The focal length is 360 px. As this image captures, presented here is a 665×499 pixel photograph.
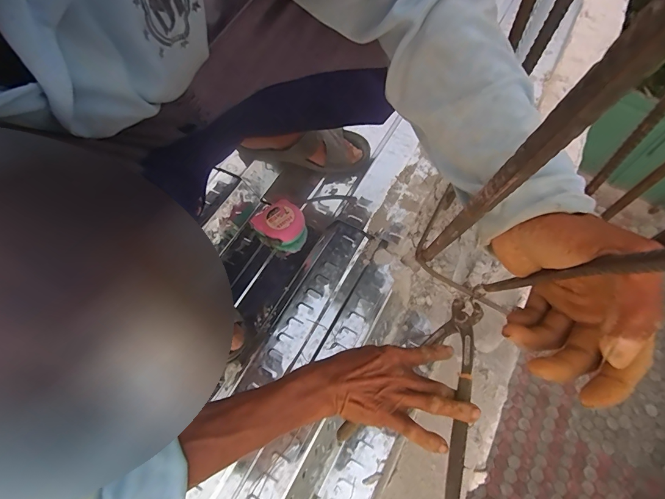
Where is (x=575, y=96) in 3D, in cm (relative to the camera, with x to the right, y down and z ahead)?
(8.0, -5.0, 11.8)

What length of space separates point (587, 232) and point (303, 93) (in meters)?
0.371

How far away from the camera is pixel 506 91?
25.1cm

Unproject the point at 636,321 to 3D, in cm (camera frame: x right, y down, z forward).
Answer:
(15.9, 3.8, 18.7)

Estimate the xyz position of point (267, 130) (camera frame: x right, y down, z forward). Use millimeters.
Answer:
(-86, -158, 472)

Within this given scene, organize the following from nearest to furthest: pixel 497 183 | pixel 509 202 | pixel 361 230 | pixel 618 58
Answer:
pixel 618 58 → pixel 497 183 → pixel 509 202 → pixel 361 230

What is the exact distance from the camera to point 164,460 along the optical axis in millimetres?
293

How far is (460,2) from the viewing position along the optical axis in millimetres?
257

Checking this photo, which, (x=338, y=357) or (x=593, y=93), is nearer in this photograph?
(x=593, y=93)

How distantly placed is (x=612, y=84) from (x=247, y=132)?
1.365 feet

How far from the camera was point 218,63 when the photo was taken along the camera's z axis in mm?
334

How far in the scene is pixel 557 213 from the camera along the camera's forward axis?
0.722 feet

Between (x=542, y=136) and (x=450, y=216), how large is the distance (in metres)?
0.492

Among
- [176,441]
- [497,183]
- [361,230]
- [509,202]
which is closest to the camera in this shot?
[497,183]

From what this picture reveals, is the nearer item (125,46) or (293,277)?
(125,46)

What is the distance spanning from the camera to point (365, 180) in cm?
64.7

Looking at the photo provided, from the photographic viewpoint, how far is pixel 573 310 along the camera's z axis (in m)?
0.259

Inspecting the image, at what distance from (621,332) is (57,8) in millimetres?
326

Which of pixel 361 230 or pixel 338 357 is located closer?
pixel 338 357

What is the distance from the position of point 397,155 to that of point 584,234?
489 mm

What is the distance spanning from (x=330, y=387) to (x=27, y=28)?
0.353m

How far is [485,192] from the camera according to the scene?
0.213m

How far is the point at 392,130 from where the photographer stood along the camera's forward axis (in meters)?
0.695
